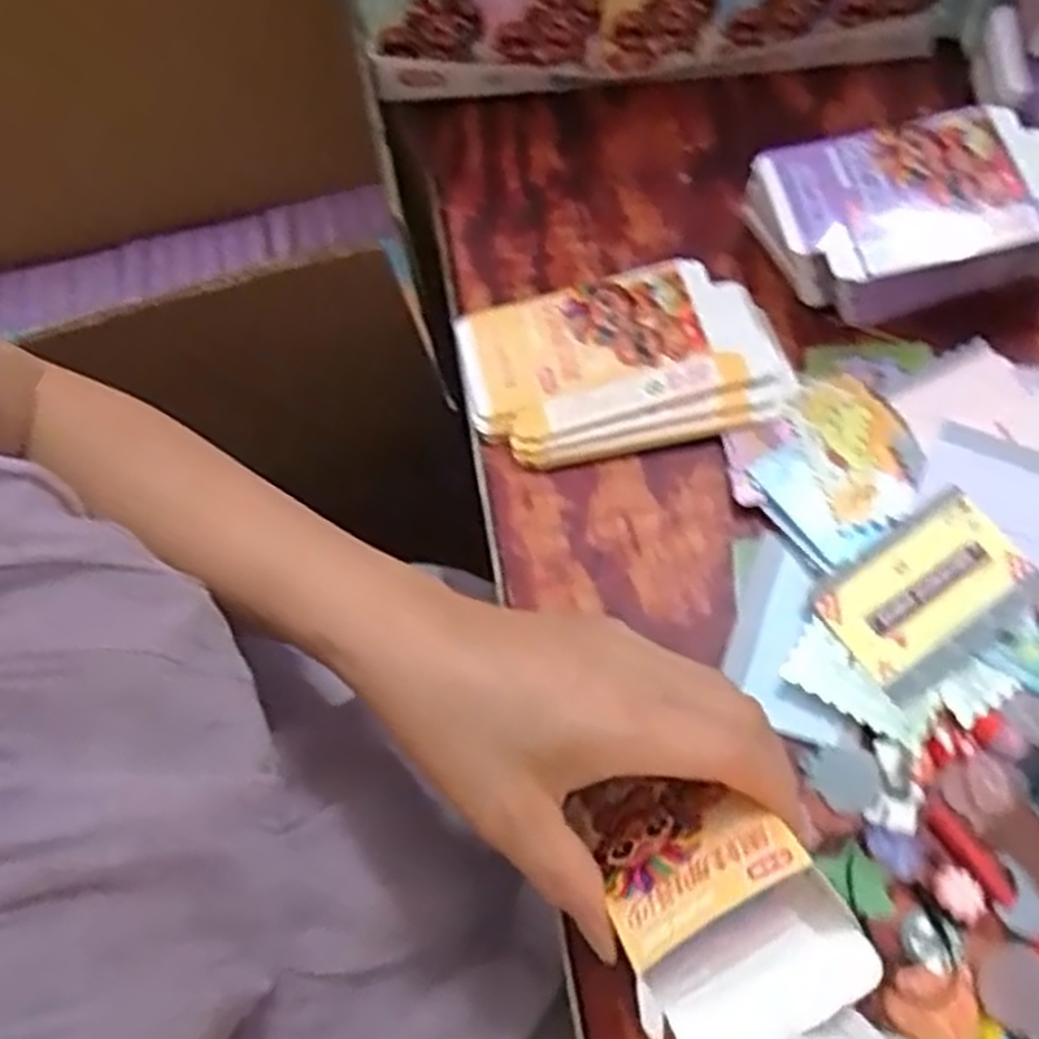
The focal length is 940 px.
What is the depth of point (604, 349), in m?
0.465
